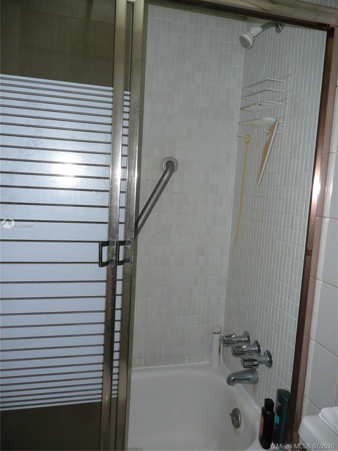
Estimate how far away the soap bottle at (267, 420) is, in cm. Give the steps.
Edges: (269, 398), (264, 449)
Actual size ≈ 19.0 cm
Size in the image = √((269 − 264)² + (449 − 398)²) = 51 px
Focal length ≈ 360 px
Depth = focal length × actual size ÷ size in the image = 360 × 19.0 ÷ 51 = 134.1 cm
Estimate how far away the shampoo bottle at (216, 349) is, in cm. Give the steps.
Edges: (217, 325), (214, 368)
Actual size ≈ 22.2 cm
Size in the image = √((217 − 214)² + (368 − 325)²) = 43 px
Depth = focal length × actual size ÷ size in the image = 360 × 22.2 ÷ 43 = 185.9 cm
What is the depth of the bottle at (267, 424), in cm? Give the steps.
Edges: (269, 398), (264, 449)
Actual size ≈ 18.9 cm
Size in the image = √((269 − 264)² + (449 − 398)²) = 51 px
Depth = focal length × actual size ÷ size in the image = 360 × 18.9 ÷ 51 = 133.4 cm
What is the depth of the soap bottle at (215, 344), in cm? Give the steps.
Edges: (217, 325), (215, 367)
Actual size ≈ 22.2 cm
Size in the image = √((217 − 215)² + (367 − 325)²) = 42 px
Depth = focal length × actual size ÷ size in the image = 360 × 22.2 ÷ 42 = 190.3 cm
